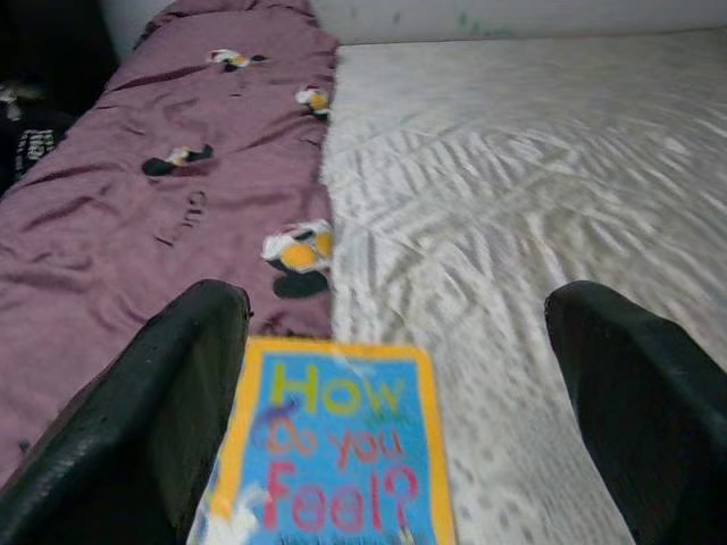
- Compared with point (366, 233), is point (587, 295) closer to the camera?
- yes
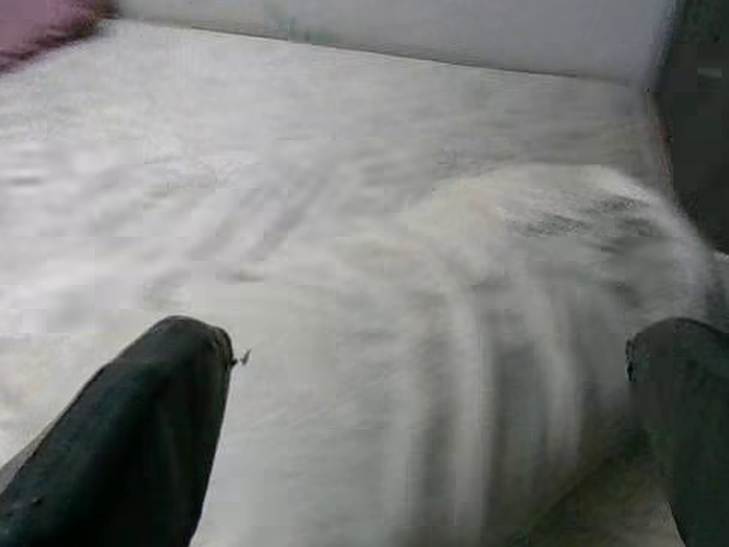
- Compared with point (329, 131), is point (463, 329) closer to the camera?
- yes
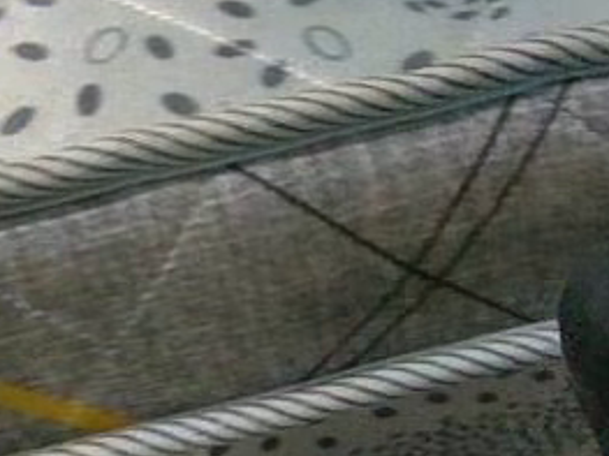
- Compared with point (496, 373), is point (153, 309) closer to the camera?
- yes
